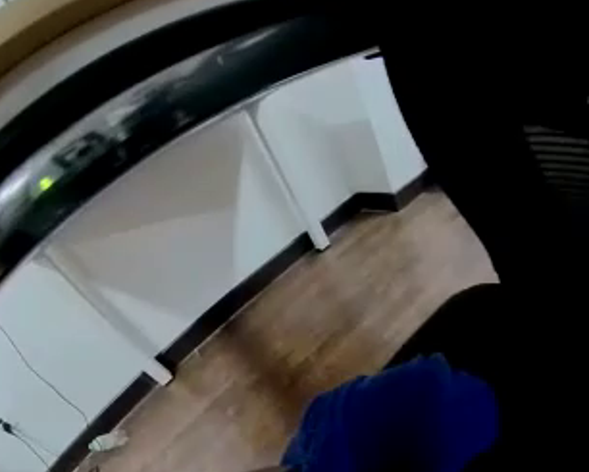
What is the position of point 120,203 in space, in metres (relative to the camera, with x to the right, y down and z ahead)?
(-0.622, -0.140, 1.034)

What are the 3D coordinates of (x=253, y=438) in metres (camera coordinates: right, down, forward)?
(-0.138, 0.548, 0.686)

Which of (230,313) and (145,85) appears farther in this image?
(230,313)

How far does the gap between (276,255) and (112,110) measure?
127.1 cm

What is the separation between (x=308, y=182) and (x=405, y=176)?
45.8 centimetres

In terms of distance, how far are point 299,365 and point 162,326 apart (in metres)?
0.64

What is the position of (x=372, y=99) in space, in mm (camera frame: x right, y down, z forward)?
(303, -584, 1204)

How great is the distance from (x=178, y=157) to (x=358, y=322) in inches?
34.85

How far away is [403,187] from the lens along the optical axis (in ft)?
4.49

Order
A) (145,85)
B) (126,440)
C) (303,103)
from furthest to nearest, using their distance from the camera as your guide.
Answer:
(303,103) → (126,440) → (145,85)

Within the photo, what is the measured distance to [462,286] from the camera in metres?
0.80

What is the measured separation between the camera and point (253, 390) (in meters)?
0.84

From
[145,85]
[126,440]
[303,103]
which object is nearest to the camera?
[145,85]

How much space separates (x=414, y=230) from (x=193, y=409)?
1121 millimetres

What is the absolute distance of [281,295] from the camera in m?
1.22

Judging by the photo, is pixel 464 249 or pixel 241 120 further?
pixel 241 120

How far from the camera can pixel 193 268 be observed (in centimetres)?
119.1

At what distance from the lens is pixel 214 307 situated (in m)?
1.24

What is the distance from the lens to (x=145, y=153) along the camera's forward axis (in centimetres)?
10.4

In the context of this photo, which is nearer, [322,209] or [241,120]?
[241,120]

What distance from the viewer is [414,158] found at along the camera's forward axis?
1.38 metres

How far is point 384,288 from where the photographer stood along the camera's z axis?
967mm

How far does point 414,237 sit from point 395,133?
0.50m
